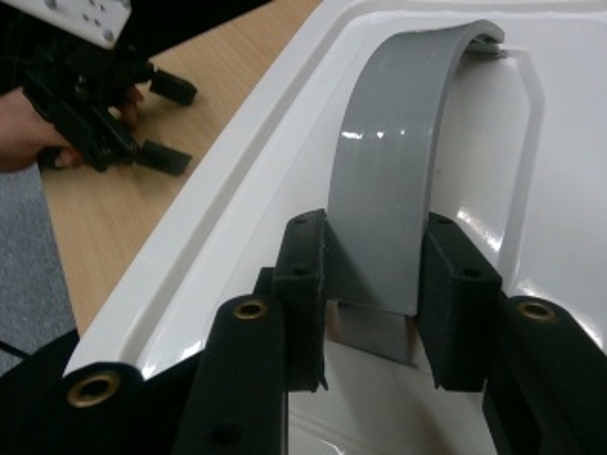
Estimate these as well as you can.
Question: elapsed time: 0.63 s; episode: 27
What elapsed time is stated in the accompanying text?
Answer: 0.63 s

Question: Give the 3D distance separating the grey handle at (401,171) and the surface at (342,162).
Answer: 0.8 inches

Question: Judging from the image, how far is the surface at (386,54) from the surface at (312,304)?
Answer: 3.6 inches

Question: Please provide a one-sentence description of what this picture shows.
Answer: A black gripper is positioned around a curved grey strip on a glossy white surface, while a person's hand and another black gripper are visible at the upper left.

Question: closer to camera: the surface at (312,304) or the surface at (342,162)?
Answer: the surface at (312,304)

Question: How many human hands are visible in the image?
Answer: One hand

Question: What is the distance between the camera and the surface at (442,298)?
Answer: 3.1 inches

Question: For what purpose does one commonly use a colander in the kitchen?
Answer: A colander is commonly used to drain water from foods such as pasta or washed vegetables.

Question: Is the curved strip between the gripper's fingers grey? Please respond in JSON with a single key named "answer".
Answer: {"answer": "yes"}

